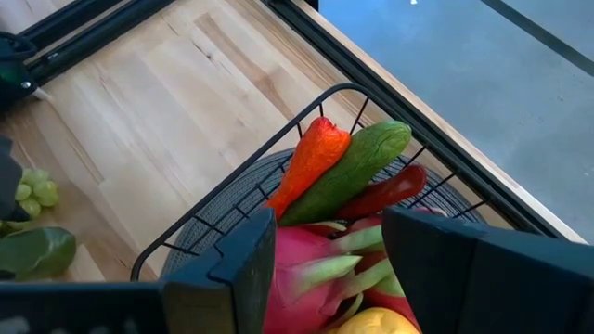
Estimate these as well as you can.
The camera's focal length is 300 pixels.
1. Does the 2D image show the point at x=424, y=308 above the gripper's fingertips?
no
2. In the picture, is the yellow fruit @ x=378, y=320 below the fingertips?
yes
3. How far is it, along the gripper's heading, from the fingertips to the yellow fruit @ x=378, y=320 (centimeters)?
around 6.1 centimeters
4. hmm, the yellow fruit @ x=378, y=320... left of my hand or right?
right
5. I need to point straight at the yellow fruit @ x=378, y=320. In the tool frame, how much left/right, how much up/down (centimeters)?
4.1 centimeters right and 11.6 centimeters down
